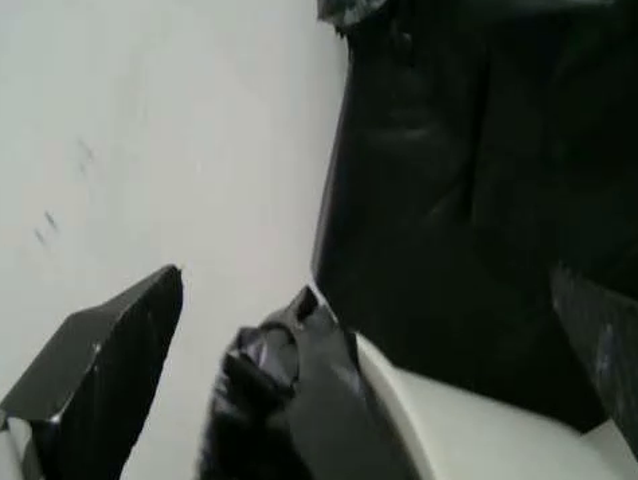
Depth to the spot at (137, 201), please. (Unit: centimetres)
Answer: 49.4 cm
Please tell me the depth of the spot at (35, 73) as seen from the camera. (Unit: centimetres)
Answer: 47.4 cm
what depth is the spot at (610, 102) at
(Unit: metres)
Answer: 0.314 m
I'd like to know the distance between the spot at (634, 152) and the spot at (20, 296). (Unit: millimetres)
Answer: 709 mm
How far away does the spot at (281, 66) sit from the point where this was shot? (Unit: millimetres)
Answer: 406 mm
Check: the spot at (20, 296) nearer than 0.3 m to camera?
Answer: Nope
